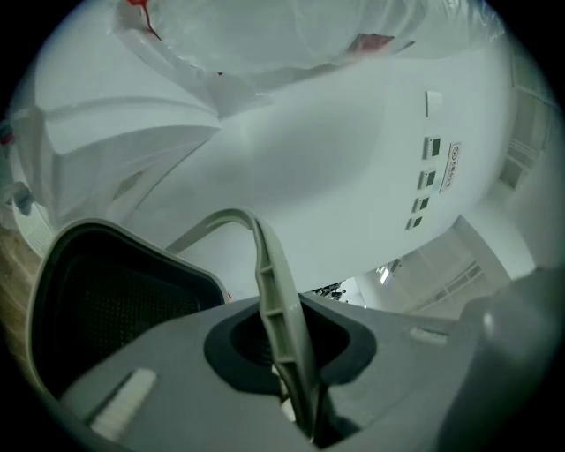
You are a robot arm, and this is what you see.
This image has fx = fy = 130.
the point at [376, 280] z distance from camera (centimetres)	425
the point at [241, 192] depth (centimetres)	36
the point at [312, 187] → the point at [259, 201] length (centimetres)	16
depth reading for the point at [312, 187] (centimetres)	38
closer to viewer the point at [309, 247] vs the point at [280, 227]	point at [280, 227]
camera range to the point at [192, 217] (centimetres)	39
measured depth of the point at [259, 201] (centimetres)	39
